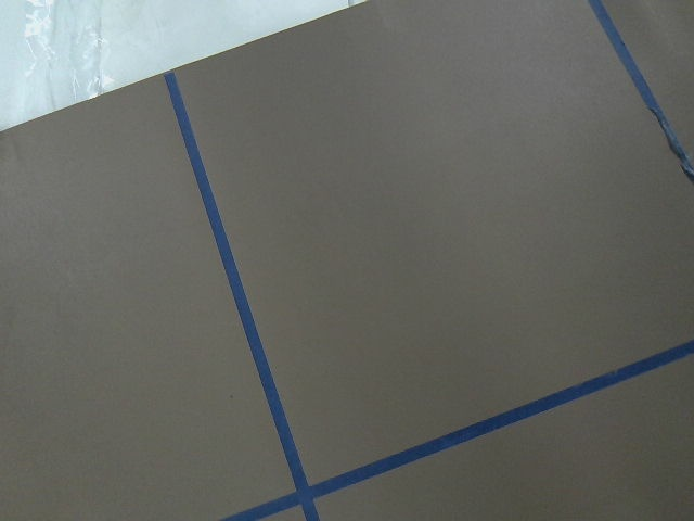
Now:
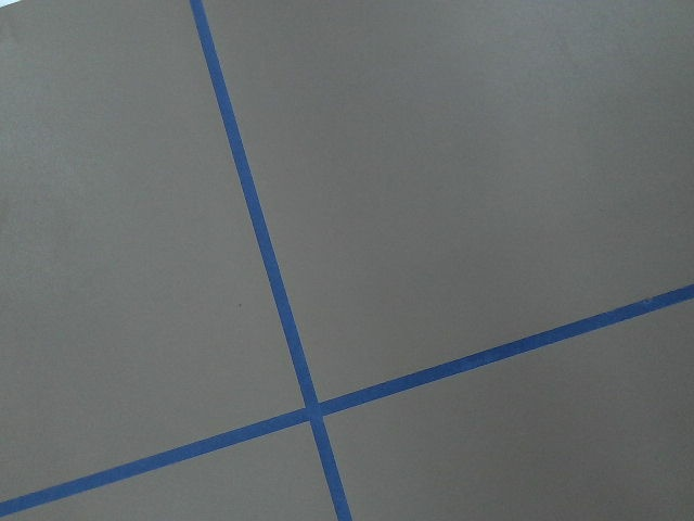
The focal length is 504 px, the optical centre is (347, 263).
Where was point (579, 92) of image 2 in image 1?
[534, 180]
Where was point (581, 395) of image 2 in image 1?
[557, 467]
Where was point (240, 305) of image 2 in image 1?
[231, 396]
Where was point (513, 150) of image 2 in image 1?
[477, 236]
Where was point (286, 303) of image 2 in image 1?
[275, 392]
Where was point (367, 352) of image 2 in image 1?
[352, 435]
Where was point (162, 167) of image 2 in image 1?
[155, 270]
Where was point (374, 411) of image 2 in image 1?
[362, 493]
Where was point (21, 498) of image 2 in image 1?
out of view
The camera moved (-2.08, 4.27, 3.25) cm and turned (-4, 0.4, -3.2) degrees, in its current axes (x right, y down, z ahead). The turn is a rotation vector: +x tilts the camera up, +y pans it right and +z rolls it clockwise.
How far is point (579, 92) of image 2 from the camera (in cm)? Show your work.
Match in image 1: (534, 180)
Lens distortion: small
Without the rotation = (534, 180) rotated by (4, -0.4, 3.2) degrees = (538, 154)
Parallax in y = 154 − 92 = 62 px
Pixels from centre = 154 − 263 = -109 px
Depth = (focal length × move down − pixels from centre × move ahead) / parallax = (504 × 4.27 − (-109) × 3.25) / 62 = (2152.08 − (-354.25)) / 62 = 2506.33 / 62 = 40.4 cm
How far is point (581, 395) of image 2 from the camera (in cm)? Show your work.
Match in image 1: (557, 467)
Lens distortion: small
Without the rotation = (557, 467) rotated by (4, -0.4, 3.2) degrees = (537, 437)
Parallax in x = 537 − 581 = -44 px
Pixels from centre = 537 − 347 = 190 px
Depth = (focal length × move right − pixels from centre × move ahead) / parallax = (504 × (-2.08) − 190 × 3.25) / (-44) = (-1048.32 − 617.5) / (-44) = -1665.82 / (-44) = 37.9 cm
